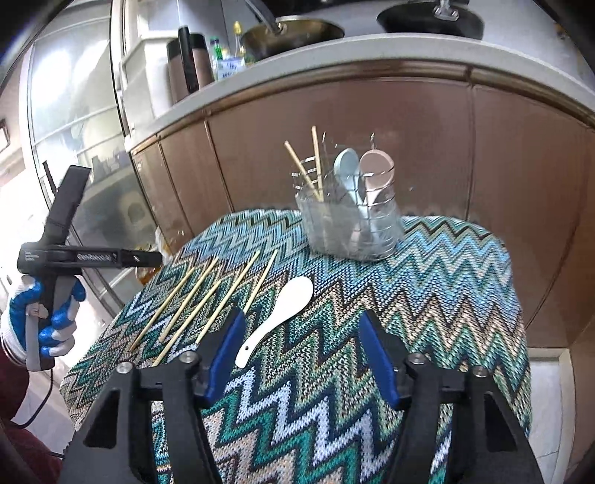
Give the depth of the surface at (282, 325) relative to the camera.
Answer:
26.0 centimetres.
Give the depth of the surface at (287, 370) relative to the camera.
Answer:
21.0 centimetres.
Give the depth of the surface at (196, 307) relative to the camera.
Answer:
30.3 centimetres.
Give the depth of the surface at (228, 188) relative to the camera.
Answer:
58.1 centimetres.
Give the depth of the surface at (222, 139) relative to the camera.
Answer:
48.6 centimetres.
